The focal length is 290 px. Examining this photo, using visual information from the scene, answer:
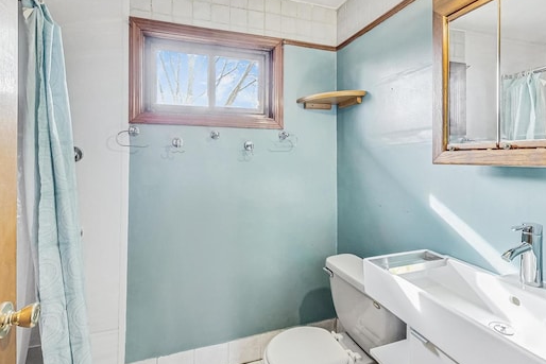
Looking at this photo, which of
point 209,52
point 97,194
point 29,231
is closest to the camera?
point 29,231

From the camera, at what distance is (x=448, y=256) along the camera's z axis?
4.20 ft

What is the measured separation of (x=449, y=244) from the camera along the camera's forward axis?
1.29m

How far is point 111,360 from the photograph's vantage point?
1.55 metres

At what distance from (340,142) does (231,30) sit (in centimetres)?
101

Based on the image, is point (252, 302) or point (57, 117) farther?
point (252, 302)

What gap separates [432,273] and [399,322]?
0.99 ft

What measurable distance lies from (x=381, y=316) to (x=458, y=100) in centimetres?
96

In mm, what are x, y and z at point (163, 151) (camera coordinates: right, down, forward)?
(-640, -180, 1627)

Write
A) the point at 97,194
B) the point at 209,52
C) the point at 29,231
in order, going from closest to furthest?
the point at 29,231 < the point at 97,194 < the point at 209,52

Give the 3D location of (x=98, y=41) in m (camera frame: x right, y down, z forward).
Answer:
(-0.94, -0.75, 1.48)

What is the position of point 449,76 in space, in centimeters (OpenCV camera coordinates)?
(68, -41, 116)

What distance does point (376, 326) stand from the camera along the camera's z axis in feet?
4.45

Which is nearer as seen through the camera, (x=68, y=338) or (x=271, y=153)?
(x=68, y=338)

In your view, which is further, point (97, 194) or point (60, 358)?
point (97, 194)

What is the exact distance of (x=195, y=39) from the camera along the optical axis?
1.70 m

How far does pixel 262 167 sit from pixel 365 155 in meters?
0.63

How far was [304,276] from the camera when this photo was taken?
199 cm

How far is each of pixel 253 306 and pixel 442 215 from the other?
1220 millimetres

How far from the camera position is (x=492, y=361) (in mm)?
712

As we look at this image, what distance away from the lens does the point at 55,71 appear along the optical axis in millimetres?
1165

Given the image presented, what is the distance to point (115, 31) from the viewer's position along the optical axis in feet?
4.95

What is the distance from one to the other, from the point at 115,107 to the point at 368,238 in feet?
5.35
